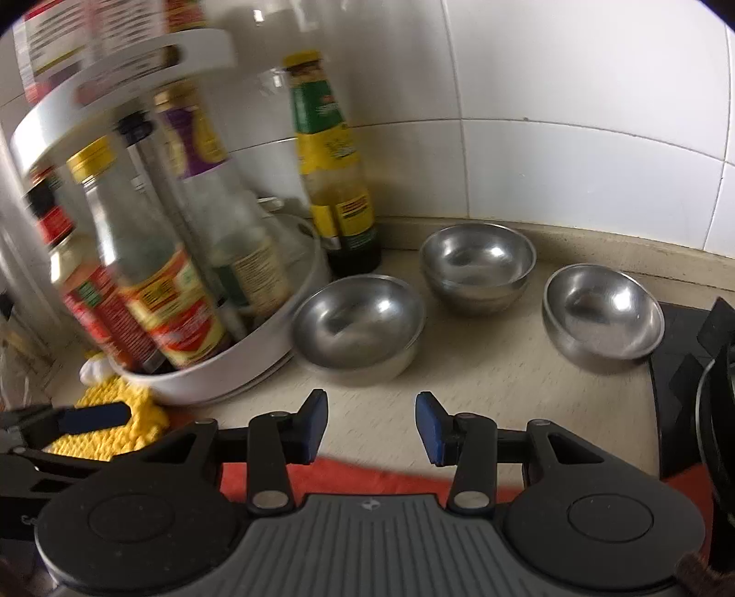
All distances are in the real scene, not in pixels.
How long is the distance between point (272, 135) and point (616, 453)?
19.88 inches

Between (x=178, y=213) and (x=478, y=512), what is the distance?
10.84 inches

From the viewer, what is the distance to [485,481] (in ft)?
0.204

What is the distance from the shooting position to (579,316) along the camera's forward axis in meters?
0.272

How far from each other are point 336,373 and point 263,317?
9.6 centimetres

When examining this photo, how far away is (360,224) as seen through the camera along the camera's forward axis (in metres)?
0.370

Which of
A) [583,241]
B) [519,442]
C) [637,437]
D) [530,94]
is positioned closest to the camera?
[519,442]

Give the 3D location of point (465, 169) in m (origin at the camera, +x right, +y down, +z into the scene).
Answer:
(0.104, -0.164, 0.347)

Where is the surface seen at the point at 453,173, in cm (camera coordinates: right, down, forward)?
(9.1, -16.1, 35.5)

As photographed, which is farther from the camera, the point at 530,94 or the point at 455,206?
the point at 455,206

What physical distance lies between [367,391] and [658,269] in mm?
371

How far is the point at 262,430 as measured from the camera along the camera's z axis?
8.4 cm

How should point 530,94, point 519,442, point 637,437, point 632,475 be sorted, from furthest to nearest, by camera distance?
point 530,94 → point 637,437 → point 519,442 → point 632,475

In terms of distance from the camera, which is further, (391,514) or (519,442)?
(519,442)

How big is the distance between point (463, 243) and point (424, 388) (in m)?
0.158

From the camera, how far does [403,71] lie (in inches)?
11.43

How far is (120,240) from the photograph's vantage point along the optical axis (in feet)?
0.618

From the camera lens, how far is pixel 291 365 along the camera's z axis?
324mm

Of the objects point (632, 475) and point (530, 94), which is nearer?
point (632, 475)

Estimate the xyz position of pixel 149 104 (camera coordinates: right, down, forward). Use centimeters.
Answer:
(-21.6, -20.6, 23.3)

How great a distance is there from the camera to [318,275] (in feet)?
1.137

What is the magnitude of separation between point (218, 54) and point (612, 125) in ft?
1.223

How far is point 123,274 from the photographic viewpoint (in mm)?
199
